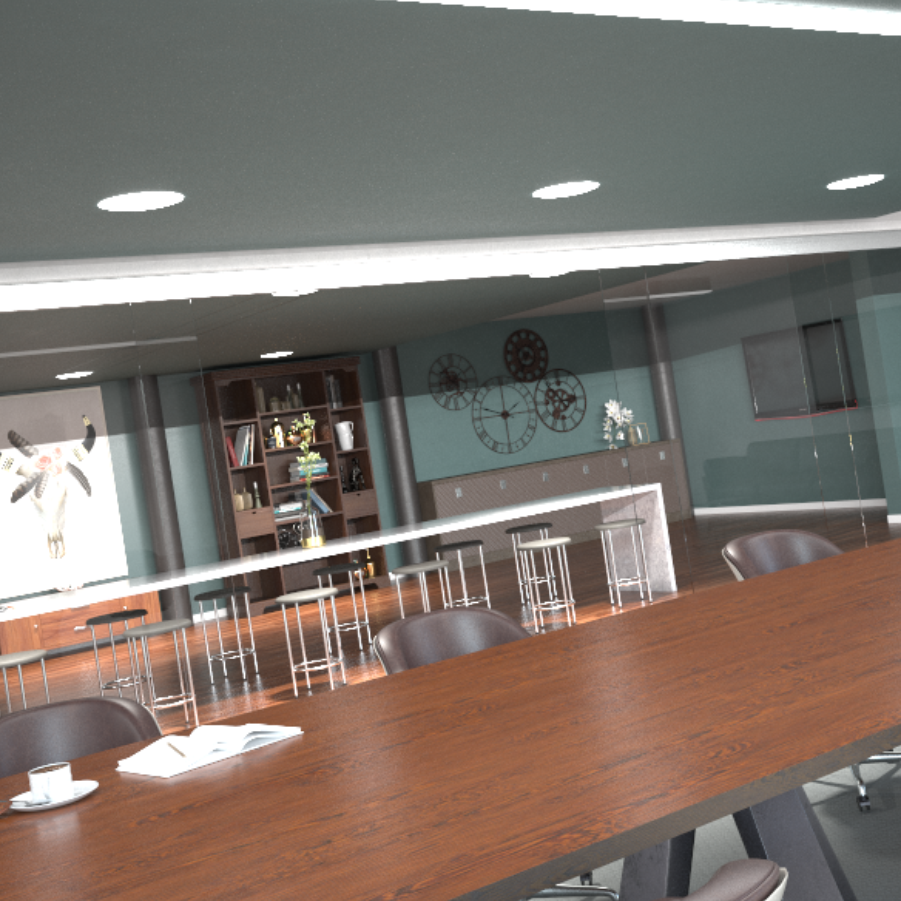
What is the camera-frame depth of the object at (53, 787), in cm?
227.4
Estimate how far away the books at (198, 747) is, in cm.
248.7
